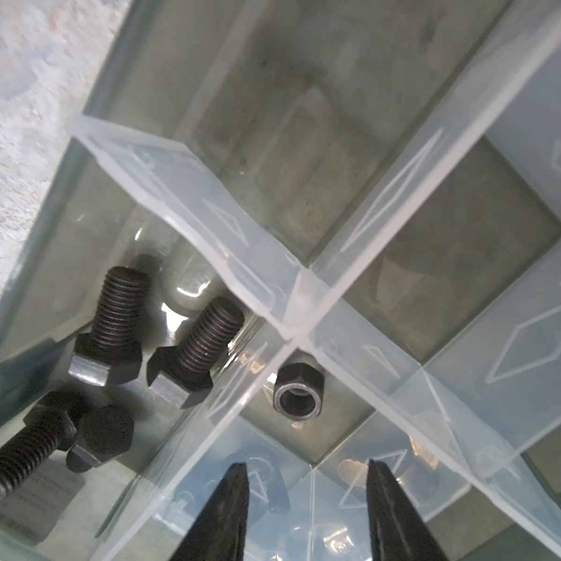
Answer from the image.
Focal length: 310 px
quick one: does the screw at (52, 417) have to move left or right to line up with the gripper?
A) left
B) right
B
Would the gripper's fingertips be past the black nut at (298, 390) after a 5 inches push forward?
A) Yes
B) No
A
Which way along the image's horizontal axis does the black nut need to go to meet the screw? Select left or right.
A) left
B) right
A
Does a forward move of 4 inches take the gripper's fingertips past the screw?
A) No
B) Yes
B
